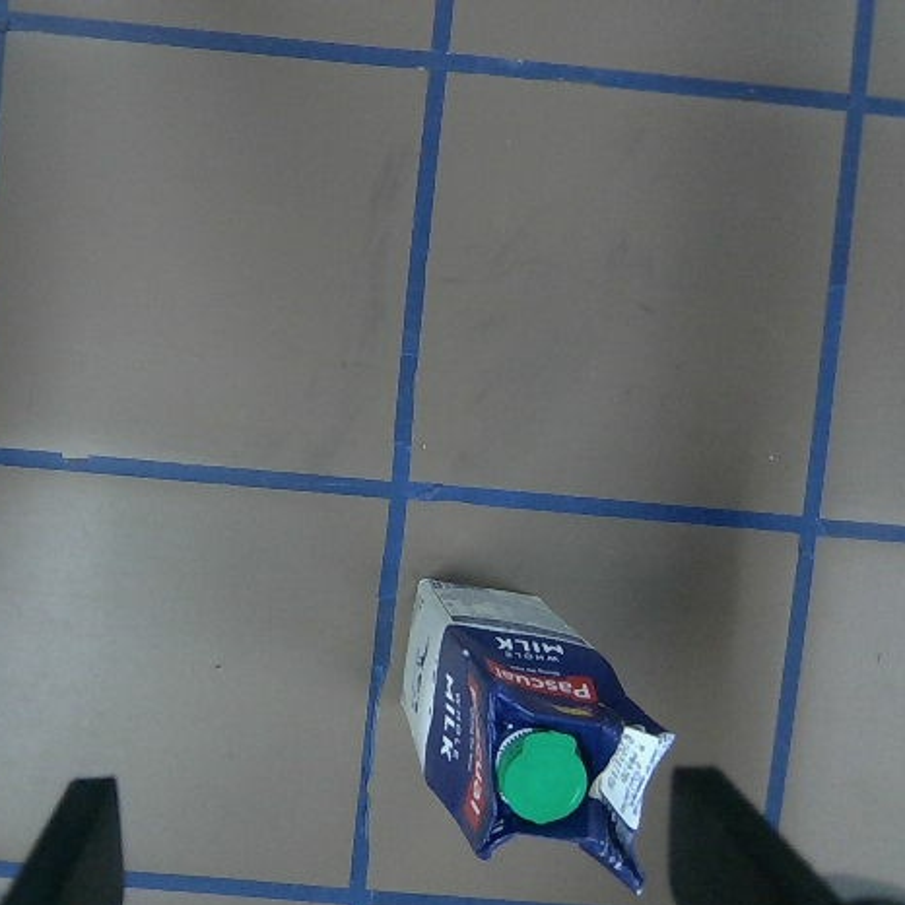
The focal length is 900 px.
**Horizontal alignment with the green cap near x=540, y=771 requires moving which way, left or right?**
Right.

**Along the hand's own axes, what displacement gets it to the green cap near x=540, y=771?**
Right 0.066 m, down 0.067 m, forward 0.159 m.

